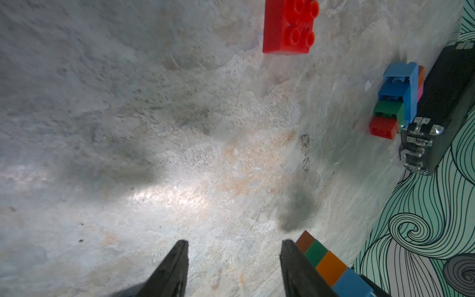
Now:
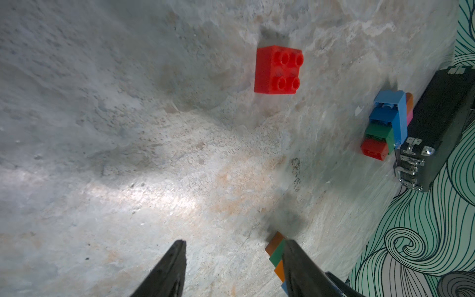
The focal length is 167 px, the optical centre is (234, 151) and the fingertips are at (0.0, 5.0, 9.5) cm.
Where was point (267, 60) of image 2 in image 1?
[278, 9]
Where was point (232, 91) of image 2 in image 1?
[239, 50]
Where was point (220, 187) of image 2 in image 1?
[227, 163]
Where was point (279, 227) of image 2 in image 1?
[288, 210]
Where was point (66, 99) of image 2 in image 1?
[42, 39]
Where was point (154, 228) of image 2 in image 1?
[156, 207]
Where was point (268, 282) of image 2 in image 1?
[276, 269]
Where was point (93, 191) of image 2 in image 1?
[83, 160]
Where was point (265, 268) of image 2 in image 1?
[274, 254]
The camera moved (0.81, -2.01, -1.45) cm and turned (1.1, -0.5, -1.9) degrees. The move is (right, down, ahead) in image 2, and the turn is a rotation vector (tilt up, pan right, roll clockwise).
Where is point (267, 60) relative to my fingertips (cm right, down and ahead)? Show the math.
Same point in image 1: (278, 9)
Lens distortion: small
Corrected for the turn = (278, 9) rotated by (-1.1, 0.5, 1.9) degrees = (283, 16)
Shift in y = 16 - 60 = -44 px
Pixels from centre = 16 - 151 = -135 px
Depth = (focal length * move down - pixels from centre * move ahead) / shift = (167 * (-2.01) - (-135) * (-1.45)) / (-44) = (-335.67 - 195.75) / (-44) = -531.42 / (-44) = 12.1 cm
Right of the camera ≈ 2.4 cm
Down from the camera ≈ -6.2 cm
From the fingertips = (right, down, depth) - fingertips = (2.4, -6.2, 12.1) - (0.0, 5.0, 9.5) = (2.4, -11.2, 2.6) cm
If I closed now, would that point be between the fingertips? no
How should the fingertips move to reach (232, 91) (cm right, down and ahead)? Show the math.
Same point in image 1: (239, 50)
Lens distortion: small
Corrected for the turn = (239, 50) rotated by (-1.1, 0.5, 1.9) degrees = (244, 55)
Shift in y = 55 - 91 = -36 px
Pixels from centre = 55 - 151 = -96 px
Depth = (focal length * move down - pixels from centre * move ahead) / shift = (167 * (-2.01) - (-96) * (-1.45)) / (-36) = (-335.67 - 139.2) / (-36) = -474.87 / (-36) = 13.2 cm
Right of the camera ≈ -0.1 cm
Down from the camera ≈ -4.4 cm
From the fingertips = (right, down, depth) - fingertips = (-0.1, -4.4, 13.2) - (0.0, 5.0, 9.5) = (-0.1, -9.4, 3.7) cm
If I closed now, would that point be between the fingertips? no
